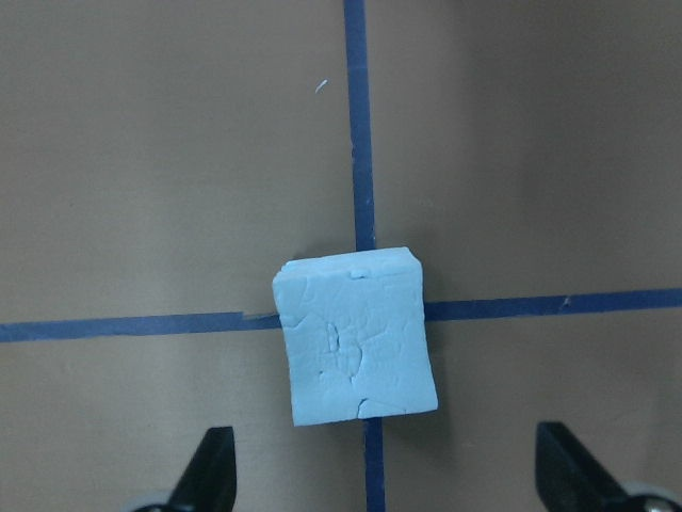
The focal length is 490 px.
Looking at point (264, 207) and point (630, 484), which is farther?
point (630, 484)

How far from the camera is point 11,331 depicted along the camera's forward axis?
25.4 cm

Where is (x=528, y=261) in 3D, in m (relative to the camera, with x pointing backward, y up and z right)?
(-0.247, -0.002, 0.092)

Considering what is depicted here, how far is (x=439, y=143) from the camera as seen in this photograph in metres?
0.239

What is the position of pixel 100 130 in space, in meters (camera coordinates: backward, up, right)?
(-0.239, 0.062, -0.118)

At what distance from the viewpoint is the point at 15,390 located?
0.258 m

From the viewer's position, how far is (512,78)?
235 millimetres

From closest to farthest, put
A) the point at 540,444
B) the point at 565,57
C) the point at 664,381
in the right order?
the point at 540,444 < the point at 565,57 < the point at 664,381

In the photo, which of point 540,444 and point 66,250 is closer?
point 540,444

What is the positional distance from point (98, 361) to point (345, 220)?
0.147 meters

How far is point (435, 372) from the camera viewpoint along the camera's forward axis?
0.256 metres

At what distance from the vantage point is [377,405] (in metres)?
0.198

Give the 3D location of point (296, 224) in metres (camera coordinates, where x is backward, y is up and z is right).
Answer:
(-0.245, 0.017, -0.023)

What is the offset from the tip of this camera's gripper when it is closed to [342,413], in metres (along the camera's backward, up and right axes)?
(-0.037, -0.005, -0.013)

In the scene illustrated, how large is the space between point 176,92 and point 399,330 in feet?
0.504

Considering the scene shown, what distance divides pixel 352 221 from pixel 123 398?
0.152 metres

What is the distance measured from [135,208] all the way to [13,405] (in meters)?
0.126

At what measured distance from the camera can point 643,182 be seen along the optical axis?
24.1 cm

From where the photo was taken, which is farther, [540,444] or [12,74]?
[12,74]

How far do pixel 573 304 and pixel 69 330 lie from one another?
25.8 centimetres

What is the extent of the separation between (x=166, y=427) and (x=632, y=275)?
0.252m

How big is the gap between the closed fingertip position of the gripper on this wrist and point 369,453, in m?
0.113

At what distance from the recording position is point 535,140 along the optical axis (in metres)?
0.239

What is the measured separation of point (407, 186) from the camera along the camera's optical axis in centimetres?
24.2

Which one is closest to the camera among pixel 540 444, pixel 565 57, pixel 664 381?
pixel 540 444

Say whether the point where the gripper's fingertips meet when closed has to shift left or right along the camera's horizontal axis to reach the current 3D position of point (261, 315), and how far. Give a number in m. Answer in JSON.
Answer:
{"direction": "left", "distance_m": 0.054}

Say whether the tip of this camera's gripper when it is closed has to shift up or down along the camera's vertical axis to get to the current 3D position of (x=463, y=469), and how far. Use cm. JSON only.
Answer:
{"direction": "down", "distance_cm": 5.6}
